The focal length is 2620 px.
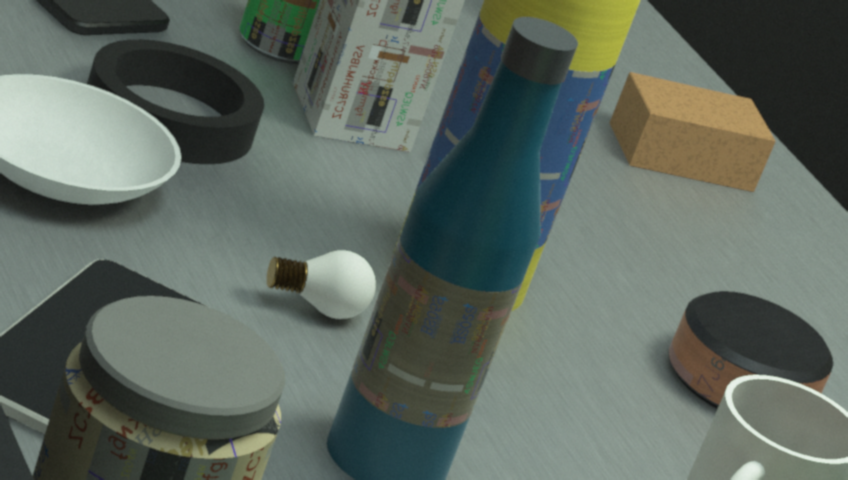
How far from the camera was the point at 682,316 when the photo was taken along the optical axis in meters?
1.417

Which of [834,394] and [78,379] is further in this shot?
[834,394]

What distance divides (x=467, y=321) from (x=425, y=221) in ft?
0.164

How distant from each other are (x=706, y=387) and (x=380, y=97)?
0.896 ft

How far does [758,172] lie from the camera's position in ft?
5.411

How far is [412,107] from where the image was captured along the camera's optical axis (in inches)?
60.29

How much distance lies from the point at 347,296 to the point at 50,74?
0.872 feet

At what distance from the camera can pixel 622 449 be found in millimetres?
1325

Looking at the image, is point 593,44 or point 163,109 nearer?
point 593,44

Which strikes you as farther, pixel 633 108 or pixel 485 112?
pixel 633 108

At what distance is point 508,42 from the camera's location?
1.143 metres

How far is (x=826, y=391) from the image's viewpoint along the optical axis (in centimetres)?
145.2

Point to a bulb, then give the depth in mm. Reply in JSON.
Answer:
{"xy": [327, 282], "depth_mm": 1328}

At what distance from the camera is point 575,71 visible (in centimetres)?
133.6

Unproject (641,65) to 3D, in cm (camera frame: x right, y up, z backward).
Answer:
(14.8, 11.9, -178.3)

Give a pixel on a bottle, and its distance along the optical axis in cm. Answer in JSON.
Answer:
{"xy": [454, 276], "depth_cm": 116.8}

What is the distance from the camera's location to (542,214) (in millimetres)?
1383

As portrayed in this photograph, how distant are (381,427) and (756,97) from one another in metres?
3.106

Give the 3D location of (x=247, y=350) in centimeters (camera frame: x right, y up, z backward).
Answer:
(-7.1, -4.4, -104.7)
